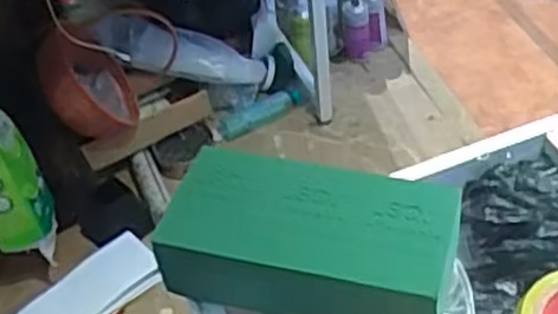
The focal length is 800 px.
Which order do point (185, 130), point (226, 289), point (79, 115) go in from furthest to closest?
point (185, 130) > point (79, 115) > point (226, 289)

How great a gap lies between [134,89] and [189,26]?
0.20 meters

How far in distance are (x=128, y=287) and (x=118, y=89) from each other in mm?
526

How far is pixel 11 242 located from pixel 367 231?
110.0cm

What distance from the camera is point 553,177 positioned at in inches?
28.68

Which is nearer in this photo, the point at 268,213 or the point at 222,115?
the point at 268,213

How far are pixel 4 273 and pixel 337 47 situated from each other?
1.03 meters

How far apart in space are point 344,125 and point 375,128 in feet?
0.25

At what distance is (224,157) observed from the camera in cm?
69.6

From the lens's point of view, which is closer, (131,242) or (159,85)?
(131,242)

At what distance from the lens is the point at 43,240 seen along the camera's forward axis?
1.59 metres

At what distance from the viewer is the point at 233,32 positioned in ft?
6.66

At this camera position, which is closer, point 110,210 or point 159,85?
point 110,210

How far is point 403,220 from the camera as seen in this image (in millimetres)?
620

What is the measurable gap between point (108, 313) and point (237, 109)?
57.4 centimetres

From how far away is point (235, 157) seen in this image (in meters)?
0.70

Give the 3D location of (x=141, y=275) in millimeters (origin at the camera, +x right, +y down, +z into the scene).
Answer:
(-269, 233, 1624)

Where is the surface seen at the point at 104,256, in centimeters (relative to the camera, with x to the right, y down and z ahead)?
(-35.0, 20.0, 166.6)

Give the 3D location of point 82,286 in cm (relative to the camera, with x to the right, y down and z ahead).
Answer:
(-38.6, 25.4, 163.4)

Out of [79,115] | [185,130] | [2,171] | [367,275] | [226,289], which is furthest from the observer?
[185,130]

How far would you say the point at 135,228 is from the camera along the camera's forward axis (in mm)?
1715

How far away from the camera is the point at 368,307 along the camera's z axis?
0.60 m

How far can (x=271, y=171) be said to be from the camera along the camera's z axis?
2.209 ft
